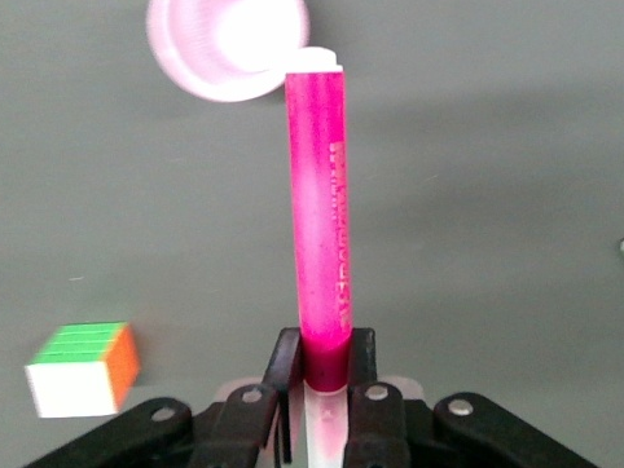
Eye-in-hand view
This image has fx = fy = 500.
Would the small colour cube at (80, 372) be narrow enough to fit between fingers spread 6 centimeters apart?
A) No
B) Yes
A) No
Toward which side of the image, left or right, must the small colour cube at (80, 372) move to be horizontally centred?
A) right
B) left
A) right
